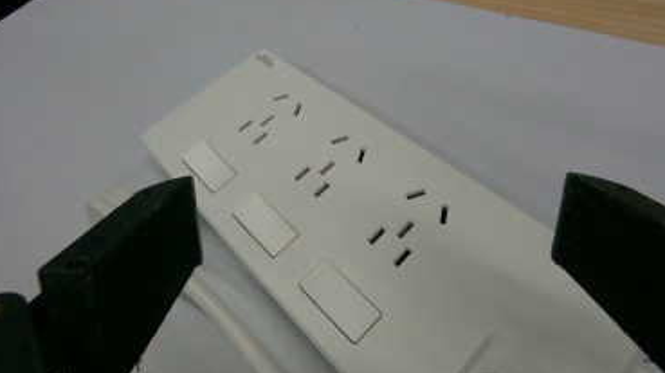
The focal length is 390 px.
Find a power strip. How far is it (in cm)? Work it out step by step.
Position in the image: (399, 260)
Edges: (321, 348), (442, 163)
Size in pixels = sqrt((442 - 321)^2 + (348 - 163)^2) = 221 px
Real size ≈ 8.4 cm
Distance from the camera = focal length * real size / size in pixels = 390 * 8.4 / 221 = 14.8 cm
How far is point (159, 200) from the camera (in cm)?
7.8
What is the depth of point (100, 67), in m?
0.288
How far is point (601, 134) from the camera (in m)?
0.185
